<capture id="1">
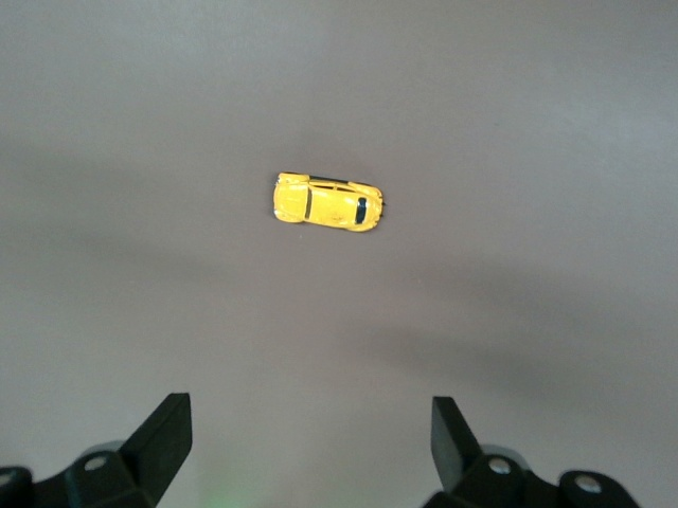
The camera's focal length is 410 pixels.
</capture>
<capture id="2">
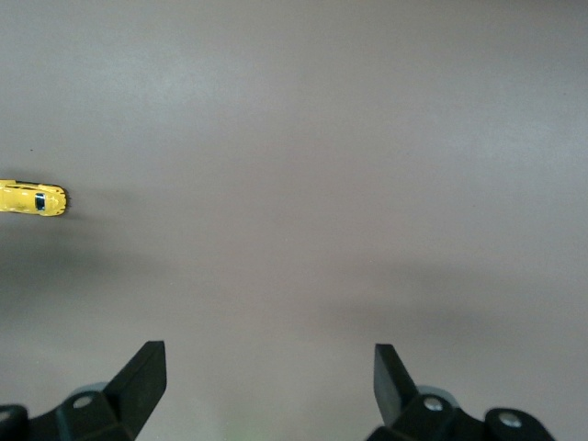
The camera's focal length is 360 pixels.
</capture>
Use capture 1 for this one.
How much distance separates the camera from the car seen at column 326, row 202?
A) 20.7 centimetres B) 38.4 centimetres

B

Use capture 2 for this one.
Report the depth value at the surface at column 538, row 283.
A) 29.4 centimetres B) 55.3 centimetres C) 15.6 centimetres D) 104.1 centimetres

B

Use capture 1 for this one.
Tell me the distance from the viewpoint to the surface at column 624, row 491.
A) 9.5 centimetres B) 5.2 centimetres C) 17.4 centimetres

A

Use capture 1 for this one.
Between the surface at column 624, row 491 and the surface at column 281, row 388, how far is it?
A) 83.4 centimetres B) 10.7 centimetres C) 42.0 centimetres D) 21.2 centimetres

C

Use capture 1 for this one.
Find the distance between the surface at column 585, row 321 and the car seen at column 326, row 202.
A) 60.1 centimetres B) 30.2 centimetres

B

